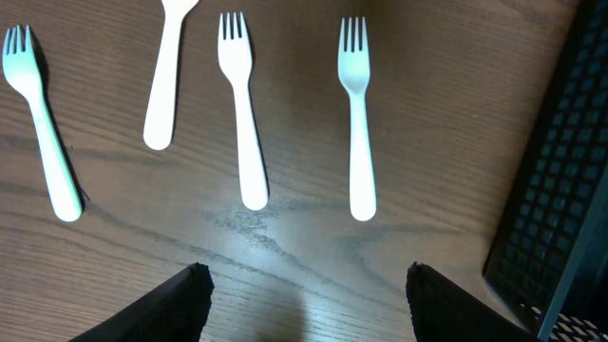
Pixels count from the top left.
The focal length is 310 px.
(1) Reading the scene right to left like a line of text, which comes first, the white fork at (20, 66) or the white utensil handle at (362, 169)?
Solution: the white utensil handle
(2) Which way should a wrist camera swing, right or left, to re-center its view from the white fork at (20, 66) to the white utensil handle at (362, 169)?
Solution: right
